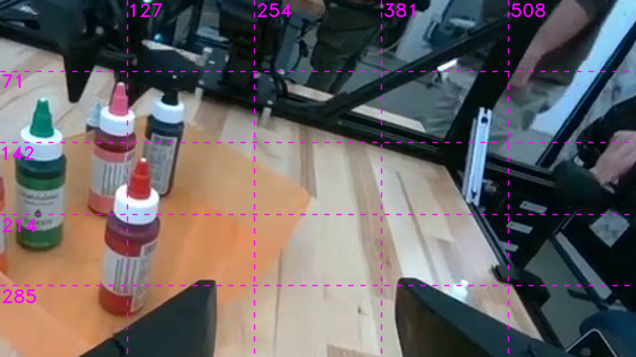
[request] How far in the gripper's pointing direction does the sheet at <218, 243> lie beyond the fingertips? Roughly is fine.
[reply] ~317mm
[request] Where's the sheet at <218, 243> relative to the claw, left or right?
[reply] left
